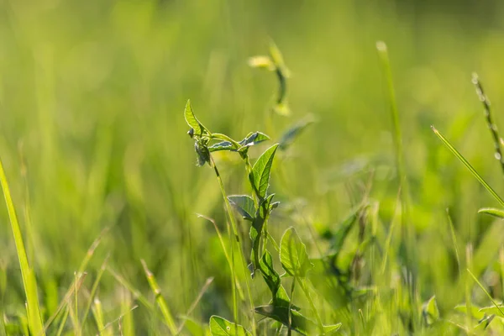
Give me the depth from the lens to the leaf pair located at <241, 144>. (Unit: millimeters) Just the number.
552
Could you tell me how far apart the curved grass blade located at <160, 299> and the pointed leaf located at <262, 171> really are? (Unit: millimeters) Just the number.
102
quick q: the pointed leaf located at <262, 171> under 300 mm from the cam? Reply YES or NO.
NO
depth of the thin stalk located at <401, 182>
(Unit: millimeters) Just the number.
613
